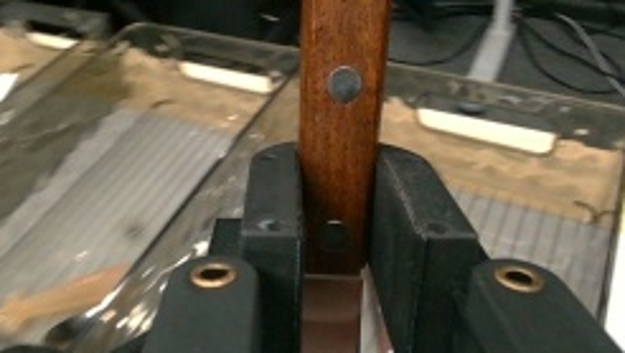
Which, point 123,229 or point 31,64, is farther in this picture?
point 31,64

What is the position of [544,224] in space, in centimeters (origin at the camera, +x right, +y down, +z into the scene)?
(13.7, 2.8, 33.9)

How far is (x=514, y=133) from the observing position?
0.339 metres

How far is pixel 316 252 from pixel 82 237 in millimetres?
312

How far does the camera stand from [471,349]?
0.072 metres

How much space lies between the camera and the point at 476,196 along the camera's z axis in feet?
1.177

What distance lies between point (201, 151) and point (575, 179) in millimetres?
251

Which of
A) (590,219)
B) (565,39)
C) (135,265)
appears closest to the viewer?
(135,265)

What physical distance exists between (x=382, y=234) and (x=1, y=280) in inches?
13.25

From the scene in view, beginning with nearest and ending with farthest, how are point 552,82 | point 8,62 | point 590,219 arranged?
point 590,219
point 8,62
point 552,82

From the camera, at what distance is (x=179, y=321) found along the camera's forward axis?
6.0 cm

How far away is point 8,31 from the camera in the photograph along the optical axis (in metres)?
0.500

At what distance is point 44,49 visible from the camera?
19.69 inches

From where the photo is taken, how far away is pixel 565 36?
1.593 m

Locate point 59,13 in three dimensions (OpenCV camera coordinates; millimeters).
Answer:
(-215, -138, 448)

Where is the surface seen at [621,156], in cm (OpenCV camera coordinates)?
(15.8, -1.1, 29.3)

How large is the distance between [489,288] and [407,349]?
1.7 centimetres

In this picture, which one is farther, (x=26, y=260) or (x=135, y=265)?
(x=26, y=260)

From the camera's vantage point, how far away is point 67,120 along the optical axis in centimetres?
38.1

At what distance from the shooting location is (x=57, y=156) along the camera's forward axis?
0.384 metres

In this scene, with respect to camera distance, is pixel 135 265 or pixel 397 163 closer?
pixel 397 163

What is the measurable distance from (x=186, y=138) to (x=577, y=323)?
15.24 inches

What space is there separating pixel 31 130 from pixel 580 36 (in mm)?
1592
